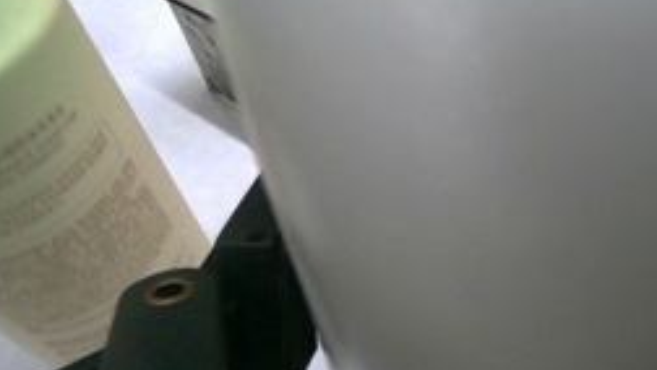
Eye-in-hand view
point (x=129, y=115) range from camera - 193 millimetres
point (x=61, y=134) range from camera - 164 millimetres
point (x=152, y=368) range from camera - 62 millimetres
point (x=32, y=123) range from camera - 156 millimetres
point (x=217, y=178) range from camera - 352 millimetres
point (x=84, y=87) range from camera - 169 millimetres
